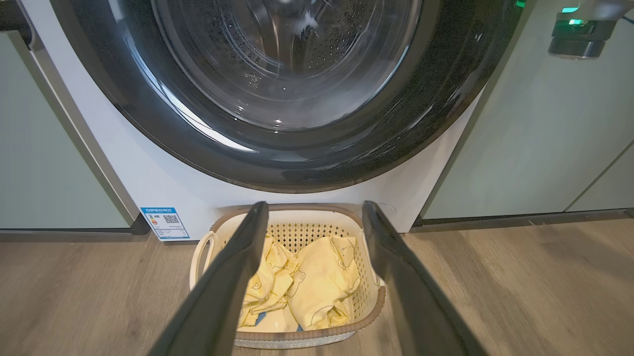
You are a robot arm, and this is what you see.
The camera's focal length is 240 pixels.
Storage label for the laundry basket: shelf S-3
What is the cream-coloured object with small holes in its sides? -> It is a laundry basket.
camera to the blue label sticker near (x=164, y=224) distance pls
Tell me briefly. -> Roughly 51.9 centimetres.
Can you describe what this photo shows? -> A front-loading washing machine stands between pale green panels on a wood-look floor. In front of it is a laundry basket holding yellow cloth items, with two dark gripper fingers reaching into view from the bottom.
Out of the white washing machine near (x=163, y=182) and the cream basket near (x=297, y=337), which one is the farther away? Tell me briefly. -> The white washing machine, it's more distant.
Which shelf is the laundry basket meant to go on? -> Shelf S-3
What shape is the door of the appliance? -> The door is round.
